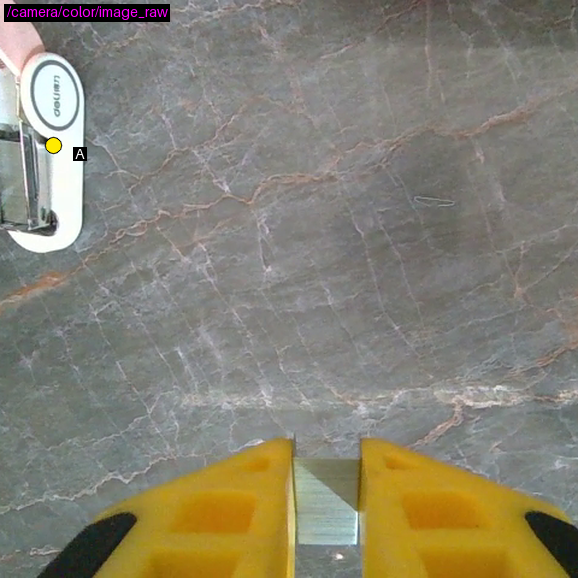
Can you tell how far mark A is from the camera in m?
0.15
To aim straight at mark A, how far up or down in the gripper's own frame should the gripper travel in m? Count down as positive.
-0.05
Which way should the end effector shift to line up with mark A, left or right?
left
